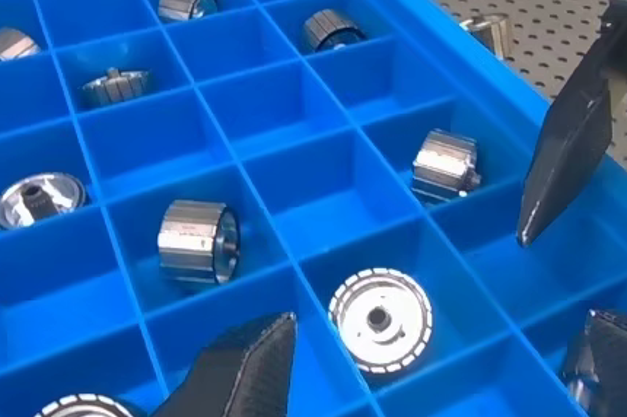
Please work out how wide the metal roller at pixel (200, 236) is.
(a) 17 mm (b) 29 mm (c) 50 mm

(b)

